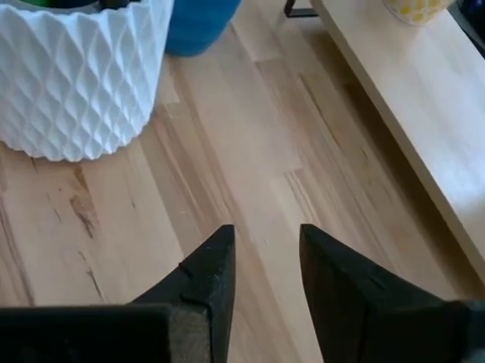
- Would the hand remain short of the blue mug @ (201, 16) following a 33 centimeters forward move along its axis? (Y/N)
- N
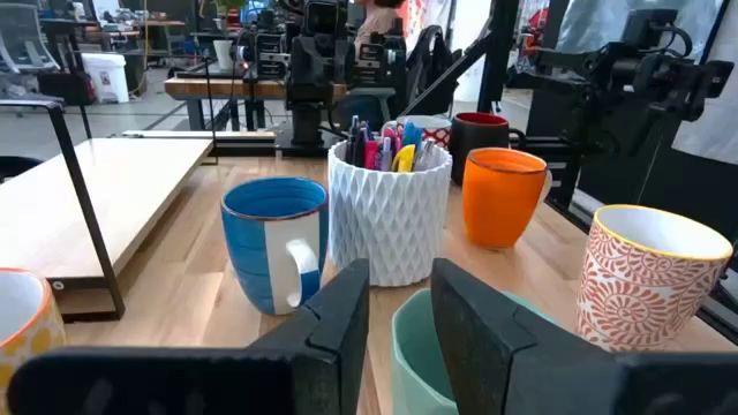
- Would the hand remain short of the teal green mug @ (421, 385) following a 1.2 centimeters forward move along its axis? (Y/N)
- Y
